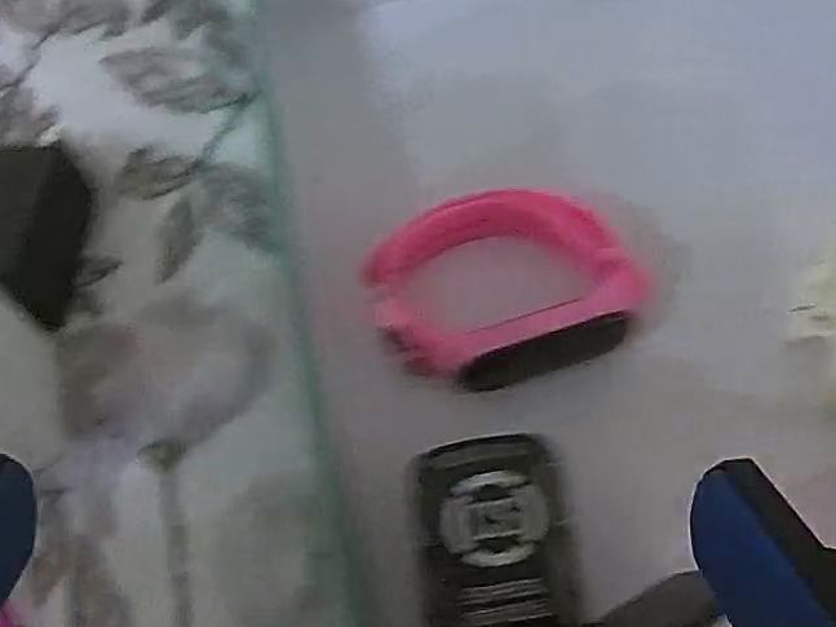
Query: If the image were rotated 180 degrees, which side would the pink watch be on, right or left?
Result: left
Query: Suppose a toy car drives from the pink watch straight to the photo's right side. Does it have to cross the middle of the photo?
Result: no
